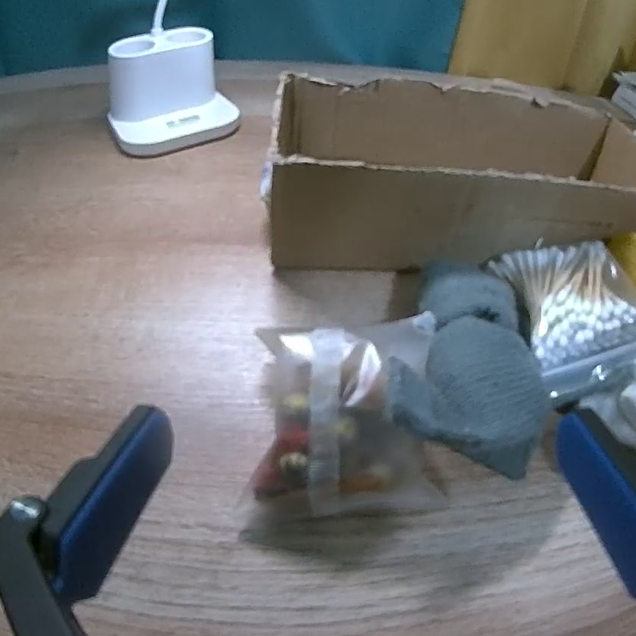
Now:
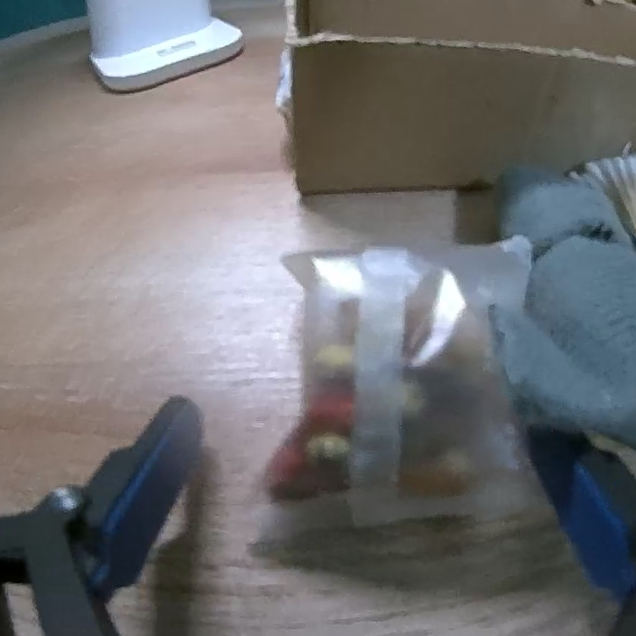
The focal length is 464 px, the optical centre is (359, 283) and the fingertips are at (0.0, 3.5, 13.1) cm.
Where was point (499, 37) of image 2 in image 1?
[442, 146]
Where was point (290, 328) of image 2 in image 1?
[260, 375]
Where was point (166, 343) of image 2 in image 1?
[164, 373]
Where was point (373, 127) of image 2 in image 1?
[329, 224]
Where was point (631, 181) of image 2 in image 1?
[535, 271]
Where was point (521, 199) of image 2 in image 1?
[434, 285]
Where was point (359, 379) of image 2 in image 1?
[312, 415]
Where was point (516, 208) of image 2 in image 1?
[430, 291]
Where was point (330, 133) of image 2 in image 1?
[297, 228]
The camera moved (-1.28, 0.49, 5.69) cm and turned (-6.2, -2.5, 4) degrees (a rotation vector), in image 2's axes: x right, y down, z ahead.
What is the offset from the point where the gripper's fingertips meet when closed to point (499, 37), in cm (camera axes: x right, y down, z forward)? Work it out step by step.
Same point in image 1: (442, 146)
Lens distortion: too large to triangulate
Estimated depth ≈ 24.4 cm
Right of the camera ≈ 8.5 cm
Down from the camera ≈ -14.9 cm
Offset = (right, down, depth) - fingertips = (8.5, -14.9, 24.4) - (0.0, 3.5, 13.1) = (8.5, -18.4, 11.3) cm
Between the fingers? no
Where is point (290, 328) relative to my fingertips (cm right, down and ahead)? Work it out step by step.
Same point in image 1: (260, 375)
Lens distortion: small
Without the rotation = (260, 375) rotated by (6.2, 2.5, -4) degrees = (287, 329)
Disparity in x = 287 - 290 = -3 px, too small to triangulate
Estimated depth ≈ 14.7 cm
Right of the camera = (x - centre x) * depth / focal length = (290 - 359) * 14.7 / 464 = -2.2 cm
Down from the camera = (y - centre y) * depth / focal length = (328 - 283) * 14.7 / 464 = 1.4 cm
Offset = (right, down, depth) - fingertips = (-2.2, 1.4, 14.7) - (0.0, 3.5, 13.1) = (-2.2, -2.1, 1.6) cm
Between the fingers? no
